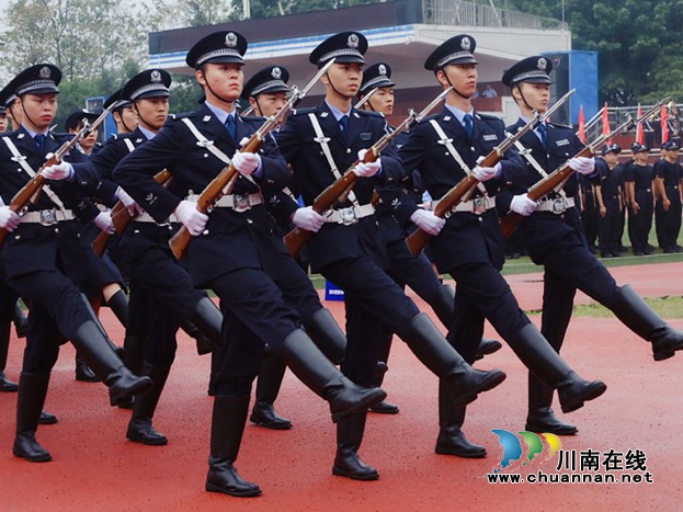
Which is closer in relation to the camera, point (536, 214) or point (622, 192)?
point (536, 214)

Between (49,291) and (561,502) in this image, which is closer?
(561,502)

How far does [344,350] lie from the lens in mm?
11892

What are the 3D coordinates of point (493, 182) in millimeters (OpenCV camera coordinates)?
(826, -398, 12189)

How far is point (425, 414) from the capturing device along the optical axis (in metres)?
13.9

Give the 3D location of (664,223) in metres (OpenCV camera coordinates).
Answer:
(5.56, -0.57, 38.70)

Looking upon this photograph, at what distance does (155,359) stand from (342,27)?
5168 centimetres

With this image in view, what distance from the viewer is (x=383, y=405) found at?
1410 centimetres

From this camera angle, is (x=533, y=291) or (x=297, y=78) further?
(x=297, y=78)

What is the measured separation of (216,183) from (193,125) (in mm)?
525

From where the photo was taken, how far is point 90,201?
14.9 meters

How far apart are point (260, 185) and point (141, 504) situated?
161 centimetres

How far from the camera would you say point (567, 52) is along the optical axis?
57178 mm

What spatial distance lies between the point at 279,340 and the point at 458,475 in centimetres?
140

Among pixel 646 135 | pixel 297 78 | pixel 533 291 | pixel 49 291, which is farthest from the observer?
pixel 297 78

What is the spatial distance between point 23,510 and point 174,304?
9.18 feet

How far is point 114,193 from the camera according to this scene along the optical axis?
46.2 ft

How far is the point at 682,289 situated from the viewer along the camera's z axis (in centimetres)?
2695

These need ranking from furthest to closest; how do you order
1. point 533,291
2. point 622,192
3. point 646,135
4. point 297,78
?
1. point 297,78
2. point 646,135
3. point 622,192
4. point 533,291

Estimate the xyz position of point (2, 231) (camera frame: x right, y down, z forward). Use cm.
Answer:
(-185, -13, 1229)

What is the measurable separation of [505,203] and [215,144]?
254 centimetres

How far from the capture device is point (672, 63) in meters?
74.2

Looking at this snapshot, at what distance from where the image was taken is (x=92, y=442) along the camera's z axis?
12.8 meters
